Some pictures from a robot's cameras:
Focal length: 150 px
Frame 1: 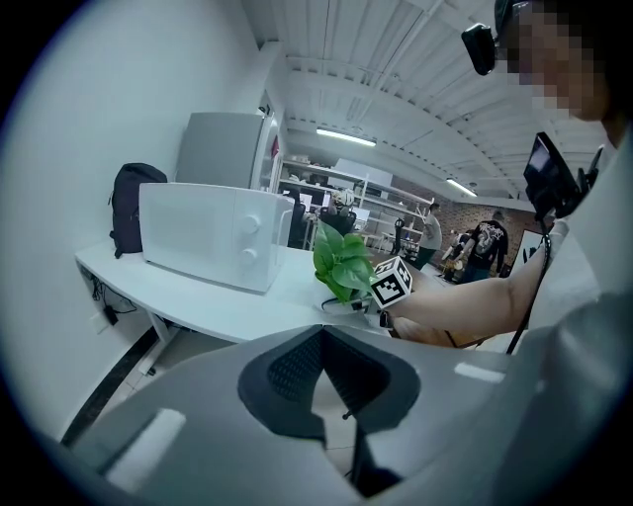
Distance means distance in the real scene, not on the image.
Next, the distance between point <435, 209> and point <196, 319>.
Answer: 3.427 metres
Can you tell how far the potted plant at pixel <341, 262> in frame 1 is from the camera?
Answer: 0.283 metres
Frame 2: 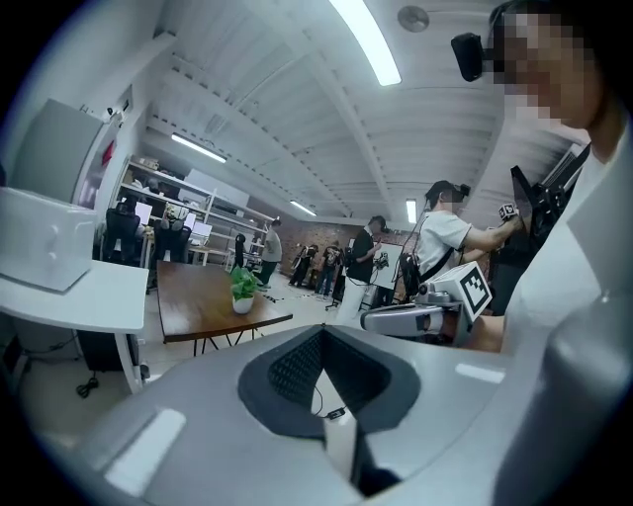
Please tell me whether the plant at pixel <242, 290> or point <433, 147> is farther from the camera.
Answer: point <433, 147>
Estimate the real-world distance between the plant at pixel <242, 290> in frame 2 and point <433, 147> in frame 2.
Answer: 2.638 metres
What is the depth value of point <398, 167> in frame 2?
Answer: 2.219 metres
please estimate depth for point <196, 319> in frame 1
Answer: 0.235 metres
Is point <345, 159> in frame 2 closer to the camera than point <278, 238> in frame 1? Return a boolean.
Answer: false
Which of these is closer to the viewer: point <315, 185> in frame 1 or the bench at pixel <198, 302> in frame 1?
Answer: the bench at pixel <198, 302> in frame 1
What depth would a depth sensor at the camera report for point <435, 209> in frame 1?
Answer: 2.419 metres
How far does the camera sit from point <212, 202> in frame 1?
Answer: 0.288 metres
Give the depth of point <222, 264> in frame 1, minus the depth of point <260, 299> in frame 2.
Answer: -0.536 metres
